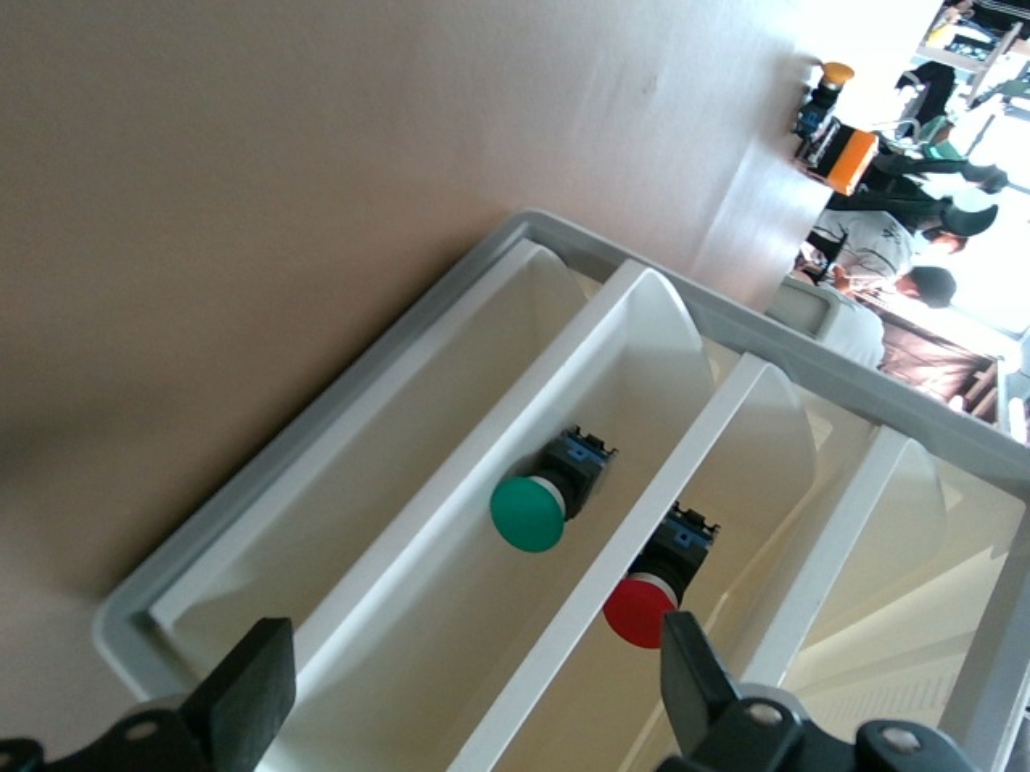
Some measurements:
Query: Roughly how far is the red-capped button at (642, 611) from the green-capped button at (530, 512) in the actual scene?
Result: 68 millimetres.
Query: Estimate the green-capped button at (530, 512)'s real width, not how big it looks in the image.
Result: 36 millimetres.
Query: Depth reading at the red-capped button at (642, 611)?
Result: 282 millimetres.
